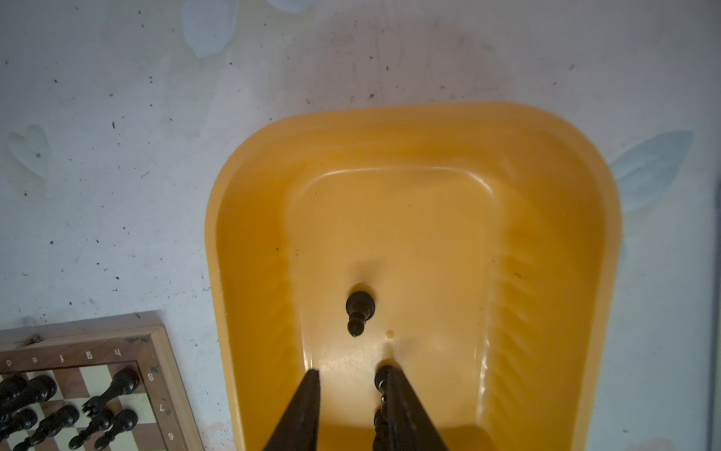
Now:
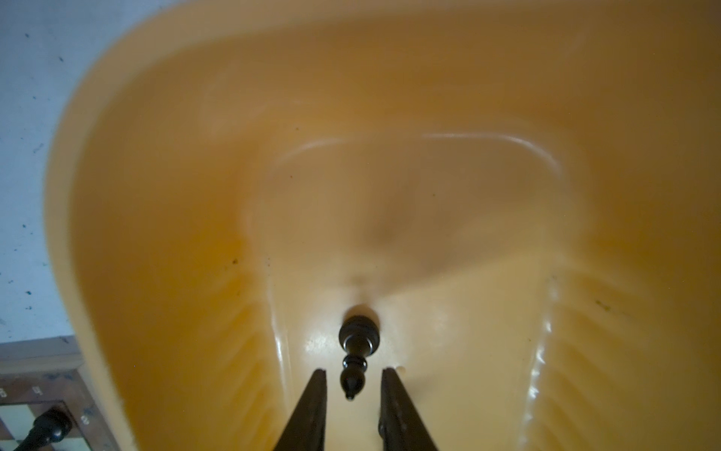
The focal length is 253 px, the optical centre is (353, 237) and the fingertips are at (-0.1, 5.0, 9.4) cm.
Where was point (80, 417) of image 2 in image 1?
[147, 374]
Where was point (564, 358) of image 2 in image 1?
[503, 318]
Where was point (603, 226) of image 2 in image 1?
[515, 223]
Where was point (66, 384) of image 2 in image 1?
[141, 346]
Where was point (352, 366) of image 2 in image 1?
[356, 318]
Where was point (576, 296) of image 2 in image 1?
[505, 272]
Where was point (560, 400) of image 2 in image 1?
[504, 351]
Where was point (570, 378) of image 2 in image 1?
[508, 333]
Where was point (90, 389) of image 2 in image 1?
[158, 351]
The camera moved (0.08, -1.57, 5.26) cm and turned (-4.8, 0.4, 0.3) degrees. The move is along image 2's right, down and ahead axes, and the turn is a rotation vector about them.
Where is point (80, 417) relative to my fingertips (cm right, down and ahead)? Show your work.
In image 1: (147, 374)
Lens distortion: small
With the camera's turn undone = (147, 374) rotated by (4.8, -0.4, -0.3) degrees = (153, 349)
Parallax in x = 153 - 80 = 73 px
Pixels from centre = 153 - 353 = -200 px
Depth = (focal length × move right - pixels from centre × move ahead) / parallax = (253 × 0.08 - (-200) × 5.26) / 73 = (20.24 - (-1052)) / 73 = 1072.24 / 73 = 14.7 cm
Right of the camera ≈ -16.0 cm
Down from the camera ≈ 9.8 cm
Offset = (right, down, depth) - fingertips = (-16.0, 9.8, 14.7) - (-0.1, 5.0, 9.4) = (-15.9, 4.8, 5.3) cm
Between the fingers? no
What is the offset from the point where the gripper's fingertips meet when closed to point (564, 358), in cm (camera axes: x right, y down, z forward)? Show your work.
In image 1: (503, 318)
Lens distortion: small
With the camera's turn undone = (503, 318) rotated by (4.8, -0.4, -0.3) degrees = (498, 294)
Parallax in x = 498 - 564 = -66 px
Pixels from centre = 498 - 353 = 145 px
Depth = (focal length × move right - pixels from centre × move ahead) / parallax = (253 × 0.08 - 145 × 5.26) / (-66) = (20.24 - 762.7) / (-66) = -742.46 / (-66) = 11.2 cm
Right of the camera ≈ 9.4 cm
Down from the camera ≈ 5.0 cm
Offset = (right, down, depth) - fingertips = (9.4, 5.0, 11.2) - (-0.1, 5.0, 9.4) = (9.5, 0.0, 1.8) cm
Between the fingers? no
